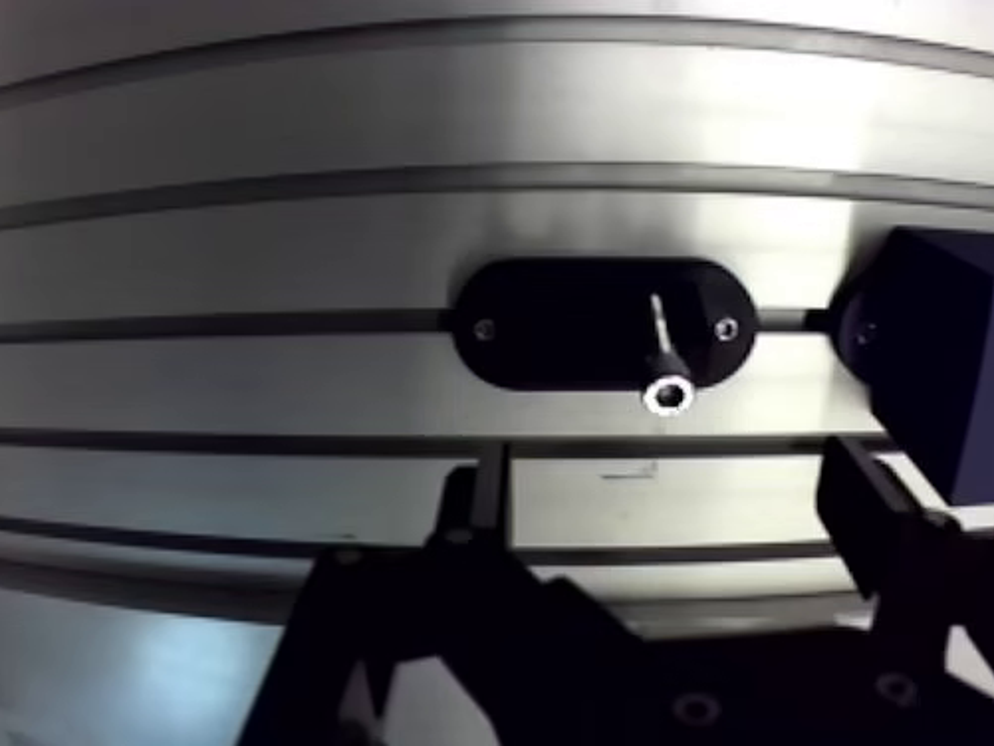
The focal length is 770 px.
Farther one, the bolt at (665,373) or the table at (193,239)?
The table
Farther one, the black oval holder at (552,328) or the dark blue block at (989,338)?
The black oval holder
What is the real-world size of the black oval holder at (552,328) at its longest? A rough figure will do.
0.10 m
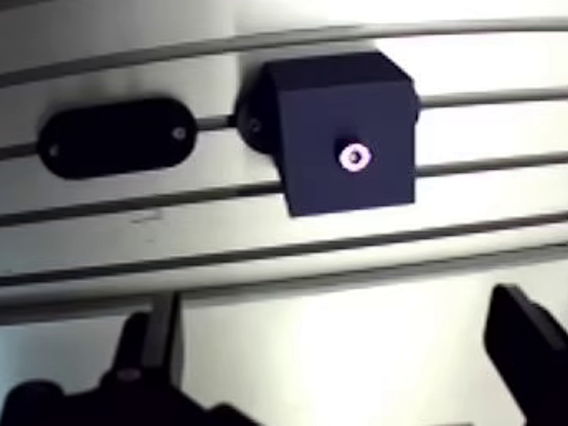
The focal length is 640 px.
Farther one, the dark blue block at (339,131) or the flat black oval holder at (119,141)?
The flat black oval holder
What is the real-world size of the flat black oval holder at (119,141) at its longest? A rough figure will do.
0.11 m
